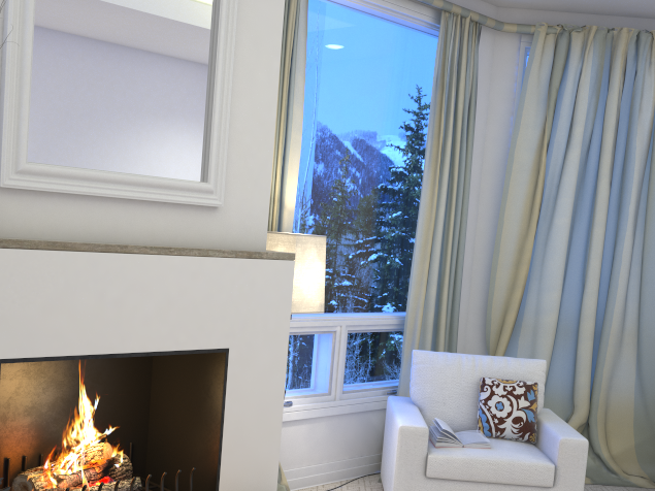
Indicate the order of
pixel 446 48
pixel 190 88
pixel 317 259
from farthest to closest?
pixel 446 48 > pixel 317 259 > pixel 190 88

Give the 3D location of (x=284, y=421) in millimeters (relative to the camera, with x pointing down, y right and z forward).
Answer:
(807, -199, 4145)

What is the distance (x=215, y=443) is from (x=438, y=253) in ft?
6.09

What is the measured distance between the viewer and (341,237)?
446 centimetres

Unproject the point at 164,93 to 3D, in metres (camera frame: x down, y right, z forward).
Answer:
(-0.51, -0.55, 3.11)

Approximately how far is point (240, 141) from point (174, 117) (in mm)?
309

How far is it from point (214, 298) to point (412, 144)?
1.92 metres

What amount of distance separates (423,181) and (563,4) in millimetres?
1236

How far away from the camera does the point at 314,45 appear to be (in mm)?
4232

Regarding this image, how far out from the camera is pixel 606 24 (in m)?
5.07

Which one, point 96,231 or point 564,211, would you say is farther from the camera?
point 564,211

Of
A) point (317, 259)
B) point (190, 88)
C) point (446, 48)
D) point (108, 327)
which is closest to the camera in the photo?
point (108, 327)

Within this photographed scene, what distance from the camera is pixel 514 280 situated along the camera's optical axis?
16.4ft

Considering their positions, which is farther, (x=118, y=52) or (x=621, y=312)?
(x=621, y=312)

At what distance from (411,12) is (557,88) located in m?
0.97

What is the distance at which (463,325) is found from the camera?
5092mm

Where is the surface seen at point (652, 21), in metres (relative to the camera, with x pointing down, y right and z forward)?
(-1.21, 1.76, 5.06)

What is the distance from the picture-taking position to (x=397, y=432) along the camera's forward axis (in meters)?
3.77

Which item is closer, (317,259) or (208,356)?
(208,356)

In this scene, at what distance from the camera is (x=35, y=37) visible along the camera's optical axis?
2.77 m

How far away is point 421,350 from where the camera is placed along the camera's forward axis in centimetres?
428

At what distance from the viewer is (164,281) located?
3.05m

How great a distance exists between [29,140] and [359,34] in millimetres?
2084
